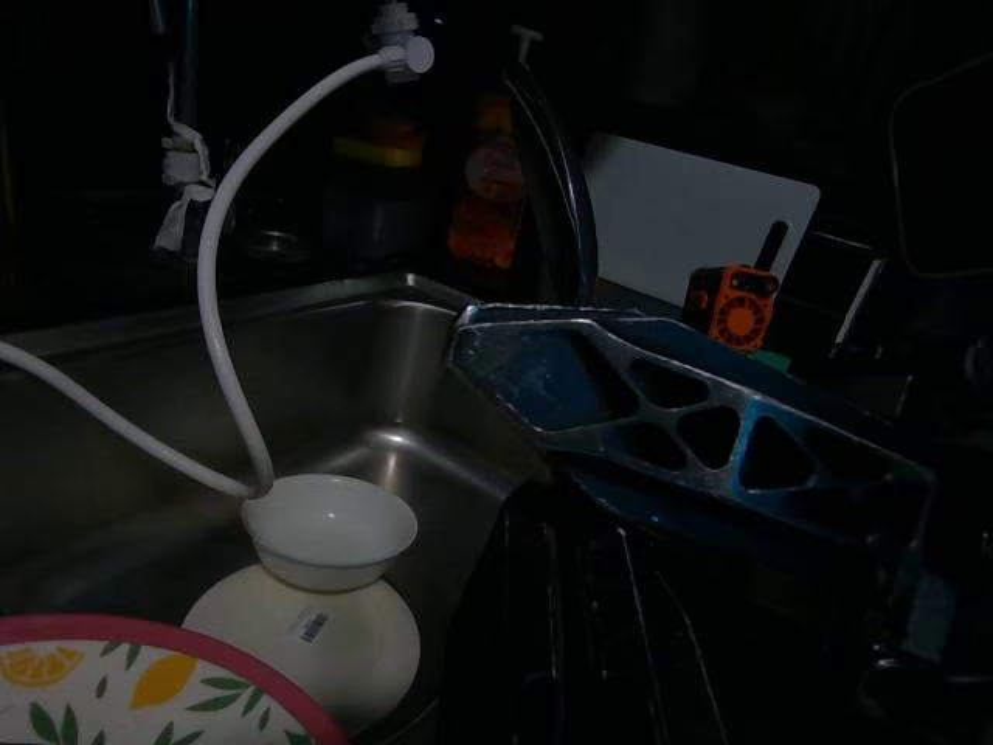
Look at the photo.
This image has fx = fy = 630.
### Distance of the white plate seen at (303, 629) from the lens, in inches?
The camera is 18.2 inches from the white plate seen at (303, 629).

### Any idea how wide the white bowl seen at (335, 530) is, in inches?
It's about 5.2 inches across.

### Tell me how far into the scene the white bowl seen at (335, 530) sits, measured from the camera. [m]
It's about 0.525 meters away.

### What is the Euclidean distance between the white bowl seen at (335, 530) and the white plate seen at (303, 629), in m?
Estimated: 0.086 meters.

